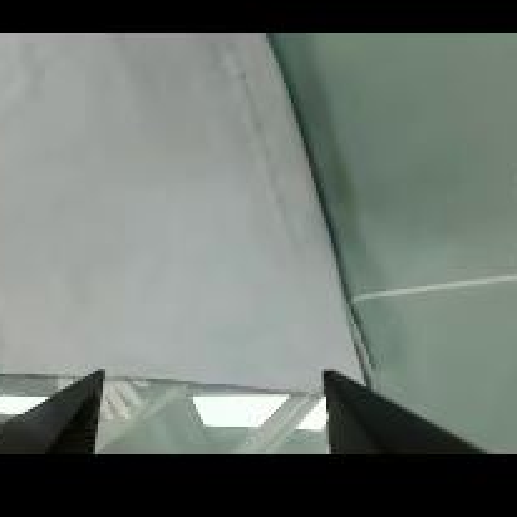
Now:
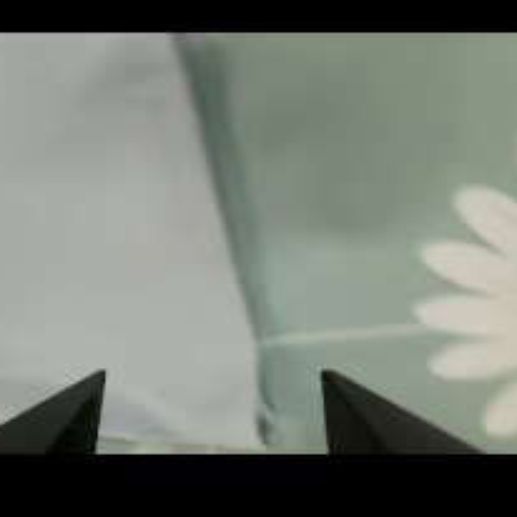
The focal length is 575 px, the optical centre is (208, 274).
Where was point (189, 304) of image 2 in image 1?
[280, 268]
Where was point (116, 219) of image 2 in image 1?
[209, 183]
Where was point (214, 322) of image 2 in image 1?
[305, 287]
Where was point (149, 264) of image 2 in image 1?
[240, 228]
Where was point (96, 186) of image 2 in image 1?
[190, 150]
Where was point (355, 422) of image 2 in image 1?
on the gripper
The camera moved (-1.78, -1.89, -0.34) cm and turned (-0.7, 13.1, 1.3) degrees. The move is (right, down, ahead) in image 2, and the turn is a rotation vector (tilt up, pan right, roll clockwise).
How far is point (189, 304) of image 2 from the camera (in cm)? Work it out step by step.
Same point in image 1: (280, 268)
Lens distortion: small
Without the rotation = (280, 268) rotated by (0.7, -13.1, -1.3) degrees = (148, 261)
Parallax in y = 261 - 304 = -43 px
Pixels from centre = 261 - 274 = -13 px
Depth = (focal length * move down - pixels from centre * move ahead) / parallax = (575 * (-1.89) - (-13) * (-0.34)) / (-43) = (-1086.75 - 4.42) / (-43) = -1091.17 / (-43) = 25.4 cm
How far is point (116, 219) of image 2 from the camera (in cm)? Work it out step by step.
Same point in image 1: (209, 183)
Lens distortion: small
Without the rotation = (209, 183) rotated by (0.7, -13.1, -1.3) degrees = (73, 175)
Parallax in y = 175 - 219 = -44 px
Pixels from centre = 175 - 274 = -99 px
Depth = (focal length * move down - pixels from centre * move ahead) / parallax = (575 * (-1.89) - (-99) * (-0.34)) / (-44) = (-1086.75 - 33.66) / (-44) = -1120.41 / (-44) = 25.5 cm
